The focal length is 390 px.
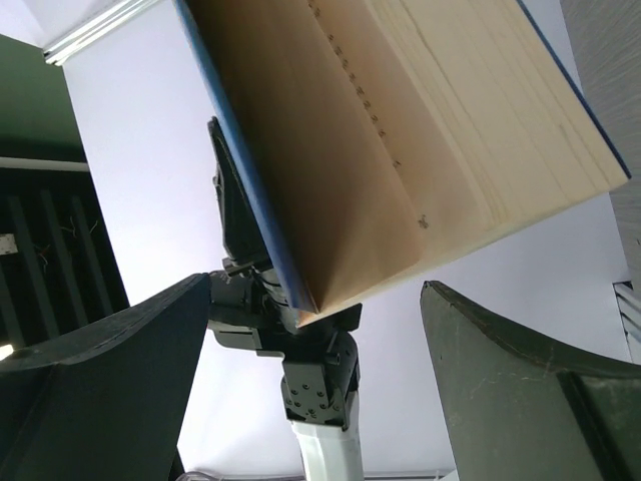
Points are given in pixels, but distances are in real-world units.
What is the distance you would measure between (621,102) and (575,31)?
0.434ft

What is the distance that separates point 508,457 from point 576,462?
20 millimetres

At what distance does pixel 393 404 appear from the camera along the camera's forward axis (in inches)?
27.09

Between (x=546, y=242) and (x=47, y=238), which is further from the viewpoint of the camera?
(x=47, y=238)

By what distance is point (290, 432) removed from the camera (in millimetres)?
773

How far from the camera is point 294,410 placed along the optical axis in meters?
0.348

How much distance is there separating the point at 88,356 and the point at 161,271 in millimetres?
792

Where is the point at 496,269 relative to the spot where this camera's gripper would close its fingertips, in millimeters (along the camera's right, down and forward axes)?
(274, 27, 459)

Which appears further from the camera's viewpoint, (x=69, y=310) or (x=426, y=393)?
(x=69, y=310)

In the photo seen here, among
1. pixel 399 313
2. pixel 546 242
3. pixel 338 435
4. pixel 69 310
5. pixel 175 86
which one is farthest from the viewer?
pixel 69 310

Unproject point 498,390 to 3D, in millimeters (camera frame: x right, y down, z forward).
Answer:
(39, 33, 87)

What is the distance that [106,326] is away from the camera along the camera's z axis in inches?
3.74

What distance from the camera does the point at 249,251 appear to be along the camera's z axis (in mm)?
235

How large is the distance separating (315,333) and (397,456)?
50.5cm

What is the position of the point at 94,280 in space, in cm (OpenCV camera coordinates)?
(-98.8, 17.3, 169.0)

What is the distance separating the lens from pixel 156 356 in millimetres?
103

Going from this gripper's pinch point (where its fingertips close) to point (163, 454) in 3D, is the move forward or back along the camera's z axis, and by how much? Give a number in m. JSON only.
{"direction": "back", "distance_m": 0.040}

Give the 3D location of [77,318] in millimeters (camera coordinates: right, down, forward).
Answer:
(-994, 317, 1580)

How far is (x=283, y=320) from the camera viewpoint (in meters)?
0.327

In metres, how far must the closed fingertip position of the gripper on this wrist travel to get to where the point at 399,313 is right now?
0.541

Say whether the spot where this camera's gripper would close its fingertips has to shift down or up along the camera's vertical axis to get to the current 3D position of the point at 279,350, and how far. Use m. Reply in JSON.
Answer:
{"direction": "down", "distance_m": 0.075}

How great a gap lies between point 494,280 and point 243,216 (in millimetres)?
505

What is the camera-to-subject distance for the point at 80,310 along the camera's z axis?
1.601 m

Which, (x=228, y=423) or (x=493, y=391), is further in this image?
(x=228, y=423)

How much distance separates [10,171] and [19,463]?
199.1 cm

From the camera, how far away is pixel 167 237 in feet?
2.617

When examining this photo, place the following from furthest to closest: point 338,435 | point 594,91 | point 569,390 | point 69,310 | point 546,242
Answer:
point 69,310 → point 546,242 → point 594,91 → point 338,435 → point 569,390
